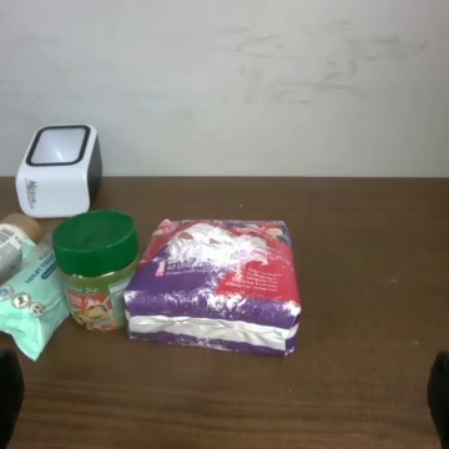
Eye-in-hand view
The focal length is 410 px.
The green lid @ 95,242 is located 23.5 centimetres from the end effector's fingertips.
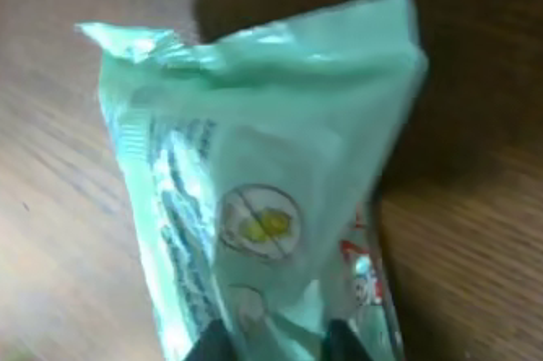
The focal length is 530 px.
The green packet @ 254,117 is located 4.1 centimetres from the end effector's fingertips.
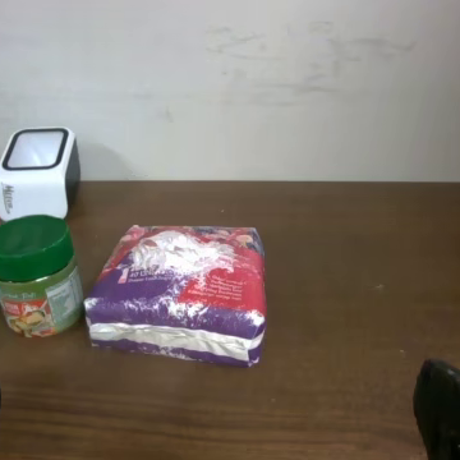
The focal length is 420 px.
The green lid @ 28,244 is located 25.4 centimetres from the end effector's fingertips.
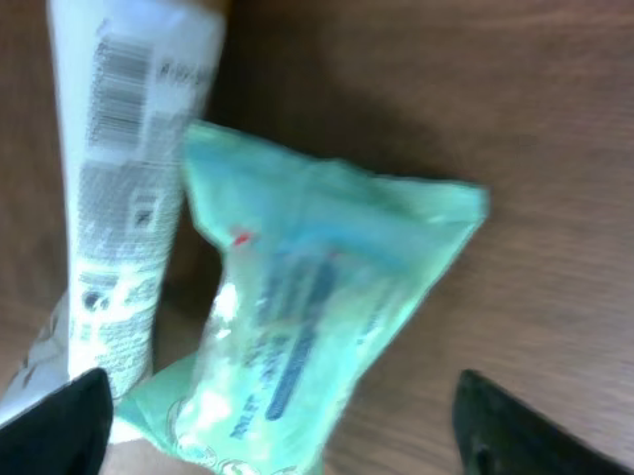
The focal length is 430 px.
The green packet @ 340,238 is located 4.3 centimetres from the end effector's fingertips.
